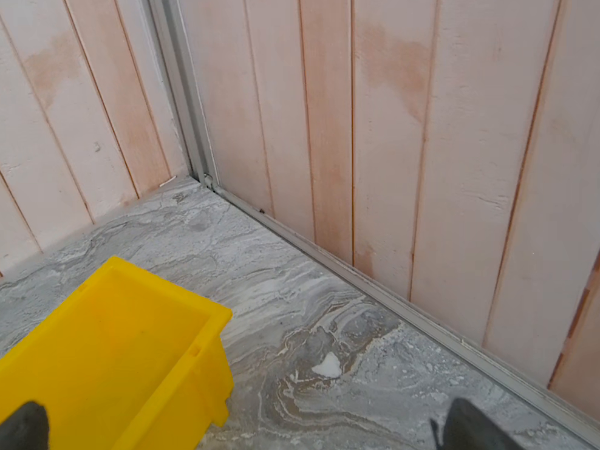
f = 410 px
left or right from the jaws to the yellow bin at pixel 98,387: Left.
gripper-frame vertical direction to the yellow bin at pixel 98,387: Down.
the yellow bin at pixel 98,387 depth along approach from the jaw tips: 0.168 m.
